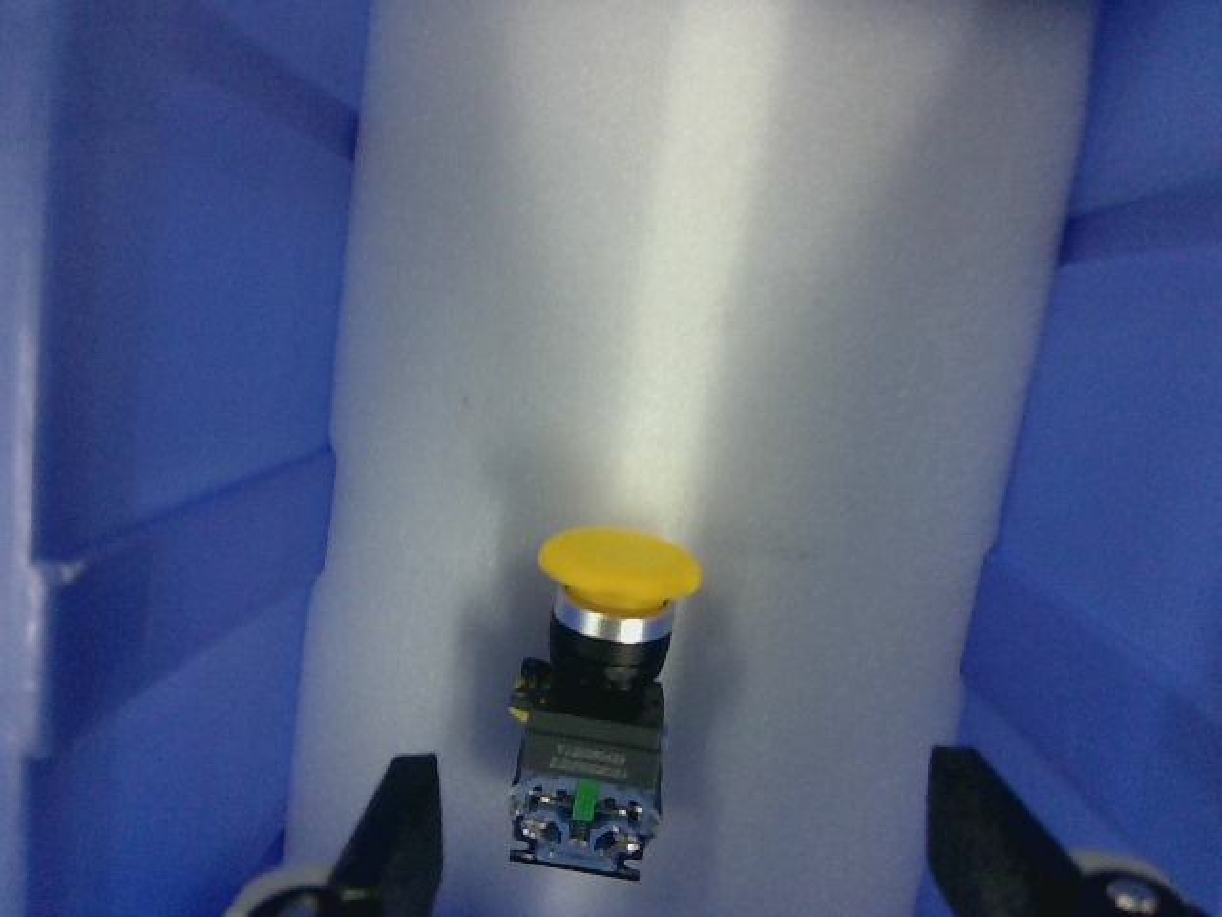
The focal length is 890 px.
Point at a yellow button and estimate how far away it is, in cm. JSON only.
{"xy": [625, 574], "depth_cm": 21.8}
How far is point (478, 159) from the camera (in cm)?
23.6
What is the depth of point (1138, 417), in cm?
18.7
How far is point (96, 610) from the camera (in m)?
0.146
